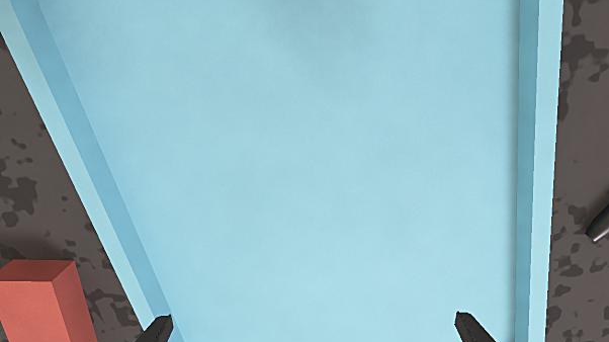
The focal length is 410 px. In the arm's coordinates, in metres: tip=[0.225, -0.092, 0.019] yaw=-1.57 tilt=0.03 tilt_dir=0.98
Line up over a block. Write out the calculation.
Block: pixel (46, 314)
Where the gripper would land: (318, 211)
Offset right in the picture: about -0.122 m
Offset up in the picture: about -0.044 m
Picture right, in the arm's axes = (cos(yaw), sin(yaw)) = (cos(-1.57), sin(-1.57)) = (0.001, -1.000)
Picture up, in the arm's axes = (-sin(yaw), cos(yaw)) = (1.000, 0.001)
Move = offset right * picture right + offset up * picture up = -0.122 * (0.001, -1.000) + (-0.044) * (1.000, 0.001) = (-0.044, 0.122) m
Target = tip + move = (0.225, -0.092) + (-0.044, 0.122) = (0.181, 0.030) m
Distance to move = sqrt((-0.044)^2 + 0.122^2) = 0.130 m
Lined up before the move (within 0.02 m)? 0.130 >= 0.02, so no
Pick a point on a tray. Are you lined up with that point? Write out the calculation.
Tray: pixel (310, 182)
Where the gripper would land: (318, 211)
Offset right in the picture: about -0.004 m
Offset up in the picture: about 0.014 m
Picture right, in the arm's axes = (cos(yaw), sin(yaw)) = (cos(-1.57), sin(-1.57)) = (0.001, -1.000)
Picture up, in the arm's axes = (-sin(yaw), cos(yaw)) = (1.000, 0.001)
Move = offset right * picture right + offset up * picture up = -0.004 * (0.001, -1.000) + 0.014 * (1.000, 0.001) = (0.014, 0.004) m
Target = tip + move = (0.225, -0.092) + (0.014, 0.004) = (0.239, -0.088) m
Distance to move = sqrt(0.014^2 + 0.004^2) = 0.015 m
Lined up (within 0.02 m)? 0.015 < 0.02, so yes
